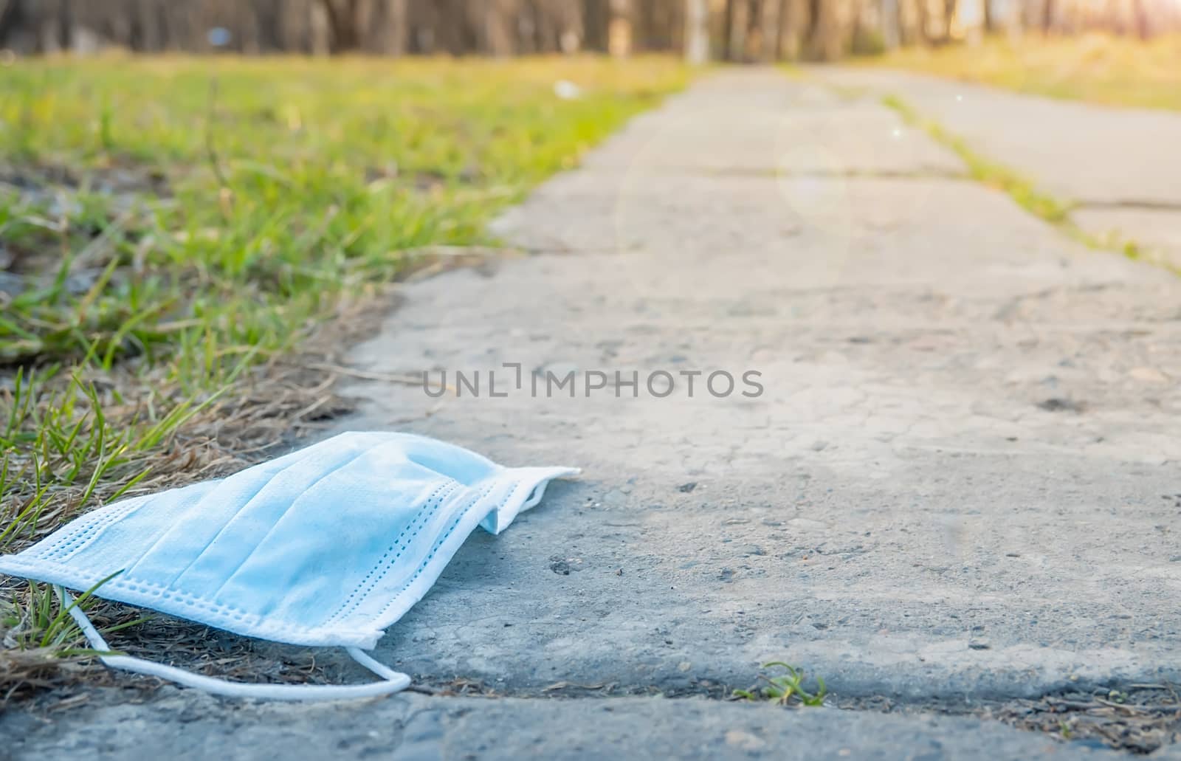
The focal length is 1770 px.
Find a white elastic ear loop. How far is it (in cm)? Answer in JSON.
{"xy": [241, 688], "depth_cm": 45.9}
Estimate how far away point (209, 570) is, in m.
0.495
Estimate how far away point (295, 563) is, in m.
0.500
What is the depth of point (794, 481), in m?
0.555
